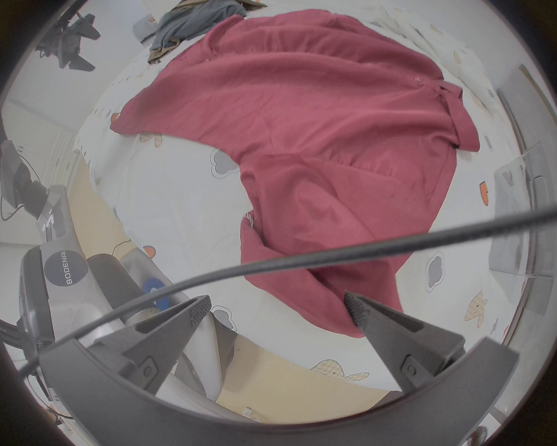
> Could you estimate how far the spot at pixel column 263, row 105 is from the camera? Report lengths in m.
It's 0.156 m away.
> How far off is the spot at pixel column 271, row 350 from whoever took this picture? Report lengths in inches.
About 5.6 in from the camera.
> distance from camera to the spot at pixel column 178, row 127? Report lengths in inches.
Somewhere near 6.7 in.
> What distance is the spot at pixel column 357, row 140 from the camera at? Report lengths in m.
Its depth is about 0.129 m.
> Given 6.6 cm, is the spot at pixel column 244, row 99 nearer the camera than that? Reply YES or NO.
NO.
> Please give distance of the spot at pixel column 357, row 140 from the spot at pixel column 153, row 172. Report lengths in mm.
Around 269 mm, point to point.
